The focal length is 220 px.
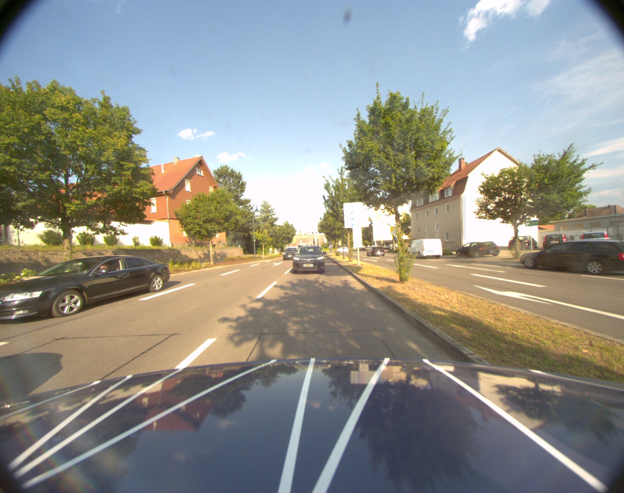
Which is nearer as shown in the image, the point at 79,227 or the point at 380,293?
the point at 380,293

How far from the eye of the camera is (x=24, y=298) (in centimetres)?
487

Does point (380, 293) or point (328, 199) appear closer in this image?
point (380, 293)

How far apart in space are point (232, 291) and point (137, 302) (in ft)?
9.79

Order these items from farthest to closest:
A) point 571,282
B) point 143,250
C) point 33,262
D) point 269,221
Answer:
point 269,221
point 143,250
point 33,262
point 571,282

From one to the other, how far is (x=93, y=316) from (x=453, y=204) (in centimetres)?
3345

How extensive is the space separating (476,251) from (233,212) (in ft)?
73.1

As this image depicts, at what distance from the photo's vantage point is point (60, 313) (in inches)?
206

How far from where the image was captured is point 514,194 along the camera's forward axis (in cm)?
1557

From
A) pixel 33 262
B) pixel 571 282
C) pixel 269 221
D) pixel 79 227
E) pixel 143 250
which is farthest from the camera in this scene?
pixel 269 221

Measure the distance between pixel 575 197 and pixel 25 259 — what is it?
3391cm

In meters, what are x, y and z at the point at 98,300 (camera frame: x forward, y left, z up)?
(6.13, 6.00, -1.44)

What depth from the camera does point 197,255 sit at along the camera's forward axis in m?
26.0

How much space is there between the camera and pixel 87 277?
608cm

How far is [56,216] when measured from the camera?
30.6ft

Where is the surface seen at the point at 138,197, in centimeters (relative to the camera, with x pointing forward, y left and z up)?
(1017, 810, 236)

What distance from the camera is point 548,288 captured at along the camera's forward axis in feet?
23.8

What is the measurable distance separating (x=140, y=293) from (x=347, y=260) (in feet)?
57.6

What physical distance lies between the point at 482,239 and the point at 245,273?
27960mm

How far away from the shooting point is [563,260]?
9.90 m

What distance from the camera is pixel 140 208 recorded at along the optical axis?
12386mm

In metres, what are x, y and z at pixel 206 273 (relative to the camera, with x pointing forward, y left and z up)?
(14.95, 7.28, -1.68)
